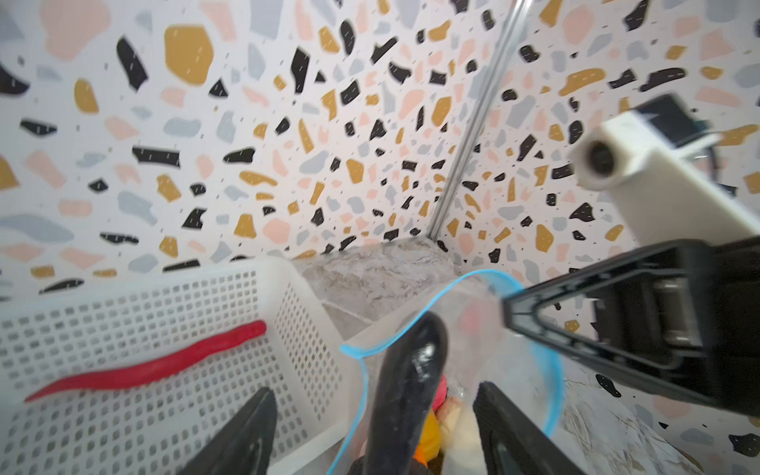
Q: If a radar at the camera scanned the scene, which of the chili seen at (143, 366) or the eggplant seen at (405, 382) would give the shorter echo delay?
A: the eggplant
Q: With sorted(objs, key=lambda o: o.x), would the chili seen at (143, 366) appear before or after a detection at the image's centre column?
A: before
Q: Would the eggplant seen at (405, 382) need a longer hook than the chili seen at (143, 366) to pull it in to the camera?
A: no
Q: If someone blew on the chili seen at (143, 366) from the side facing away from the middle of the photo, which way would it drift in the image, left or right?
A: right
